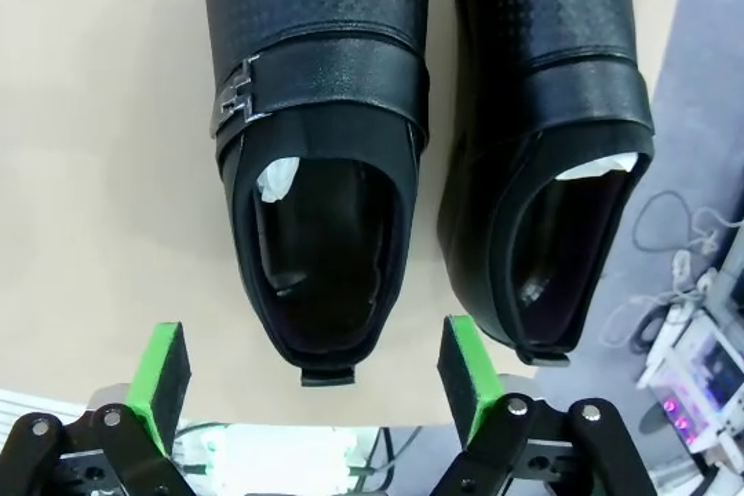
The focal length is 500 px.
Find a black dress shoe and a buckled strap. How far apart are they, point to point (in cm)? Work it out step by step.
Black dress shoe: pixel (550, 84), depth ≈ 15.9 cm
Buckled strap: pixel (367, 70), depth ≈ 14.5 cm
Offset across the image ≈ 6.7 cm
Depth offset = 15.9 − 14.5 = 1.4 cm
Straight-line distance = √(offset across the image² + depth offset²) = √(6.7² + 1.4²) = 6.8 cm
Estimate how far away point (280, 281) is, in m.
0.20
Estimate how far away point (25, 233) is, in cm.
26.9
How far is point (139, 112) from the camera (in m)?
0.24
